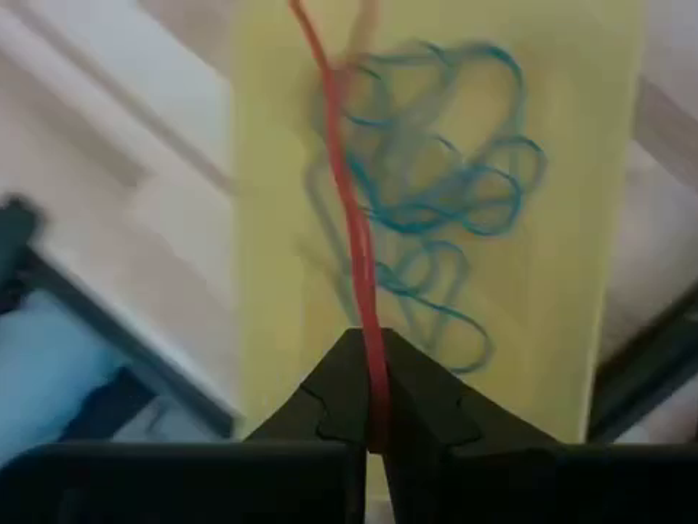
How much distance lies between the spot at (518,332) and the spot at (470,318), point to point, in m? roughly 0.023 metres
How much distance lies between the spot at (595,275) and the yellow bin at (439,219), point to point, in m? roughly 0.075 metres
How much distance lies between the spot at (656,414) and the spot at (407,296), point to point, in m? roughly 0.127 metres
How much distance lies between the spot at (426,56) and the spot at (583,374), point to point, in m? roughly 0.166 metres
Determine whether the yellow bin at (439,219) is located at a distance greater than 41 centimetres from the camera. no
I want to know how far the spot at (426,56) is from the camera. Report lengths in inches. roughly 8.3 inches
